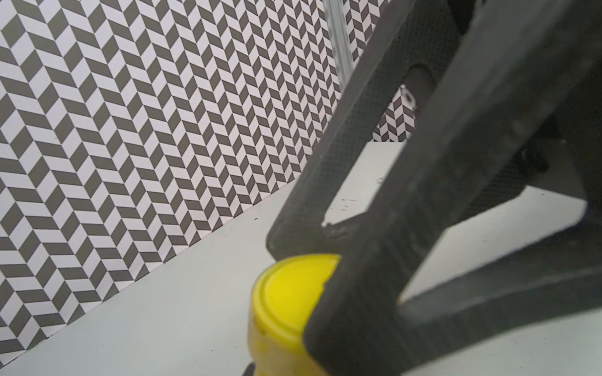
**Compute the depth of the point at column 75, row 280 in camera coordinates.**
Roughly 48.1 cm from the viewpoint.

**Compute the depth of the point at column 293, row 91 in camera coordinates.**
Roughly 72.3 cm from the viewpoint.

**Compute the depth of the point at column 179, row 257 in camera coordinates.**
Roughly 53.9 cm from the viewpoint.

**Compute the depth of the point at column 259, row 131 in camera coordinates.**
Roughly 67.2 cm from the viewpoint.

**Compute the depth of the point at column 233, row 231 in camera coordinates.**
Roughly 56.7 cm from the viewpoint.

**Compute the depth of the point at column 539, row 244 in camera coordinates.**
Roughly 6.7 cm from the viewpoint.

